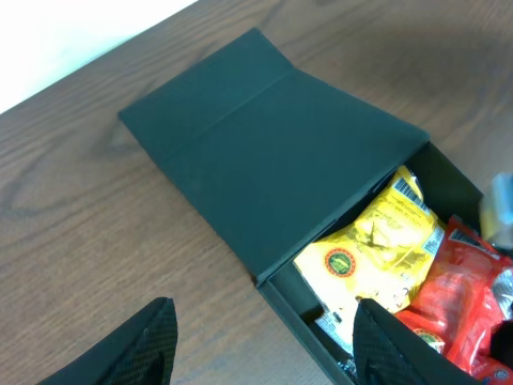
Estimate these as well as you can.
Operator: After mirroring the image horizontally, which of the two has the smaller x coordinate, the packet at <370, 261> or the lid?
A: the lid
B: the packet
Robot: B: the packet
Operator: If the photo were a map with north at the top, would the packet at <370, 261> be south of the lid?
A: yes
B: no
Robot: A: yes
Operator: Would sliding the packet at <370, 261> leftward in the image start closing the horizontal gap to the lid?
A: no
B: yes
Robot: B: yes
